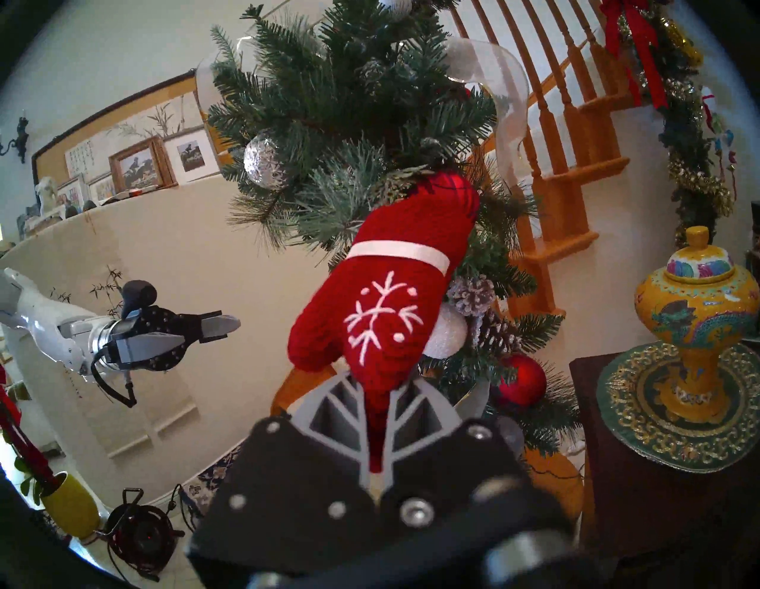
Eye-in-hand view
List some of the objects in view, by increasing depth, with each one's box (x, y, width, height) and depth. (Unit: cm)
- green Christmas tree: [209, 0, 370, 452], 27.8 cm
- pine cone: [447, 274, 49, 42], 29.0 cm
- white ball ornament: [423, 303, 45, 56], 32.3 cm
- pine cone: [471, 309, 51, 48], 32.5 cm
- red ball ornament: [493, 354, 54, 53], 36.1 cm
- silver ball ornament: [243, 133, 43, 57], 36.1 cm
- framed picture: [88, 173, 28, 33], 132.2 cm
- framed picture: [109, 137, 66, 56], 138.6 cm
- framed picture: [164, 127, 56, 58], 147.8 cm

